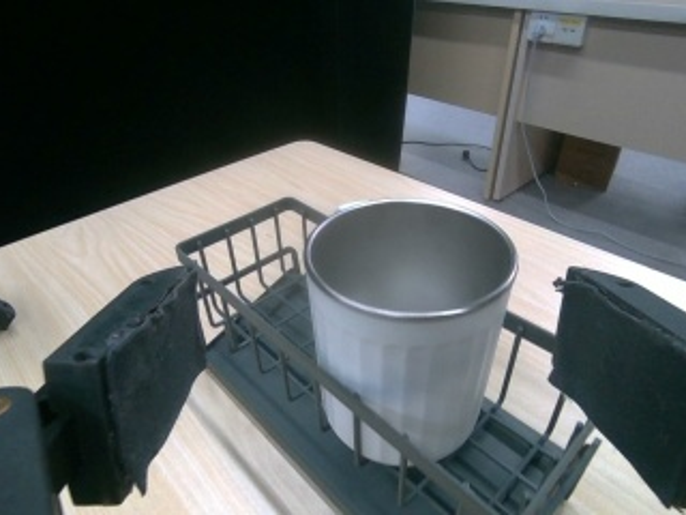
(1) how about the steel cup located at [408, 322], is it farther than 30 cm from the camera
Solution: No.
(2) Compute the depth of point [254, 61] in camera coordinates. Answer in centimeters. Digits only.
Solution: 108
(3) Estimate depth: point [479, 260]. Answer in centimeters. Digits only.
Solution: 22
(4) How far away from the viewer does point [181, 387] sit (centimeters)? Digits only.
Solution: 9
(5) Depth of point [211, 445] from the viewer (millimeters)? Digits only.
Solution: 287
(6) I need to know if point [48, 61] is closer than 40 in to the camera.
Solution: Yes.
